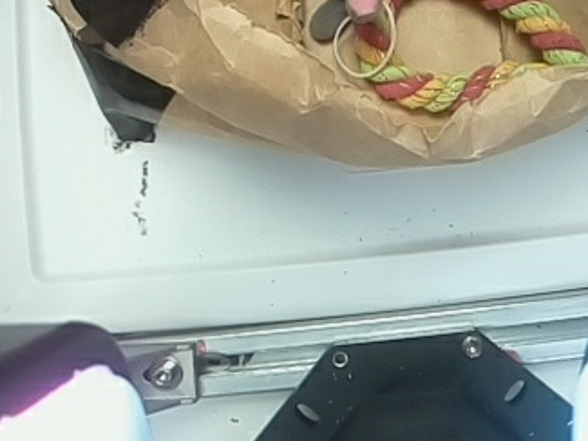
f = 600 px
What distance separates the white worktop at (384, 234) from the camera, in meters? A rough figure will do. 0.29 m
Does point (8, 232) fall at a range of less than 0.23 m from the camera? no
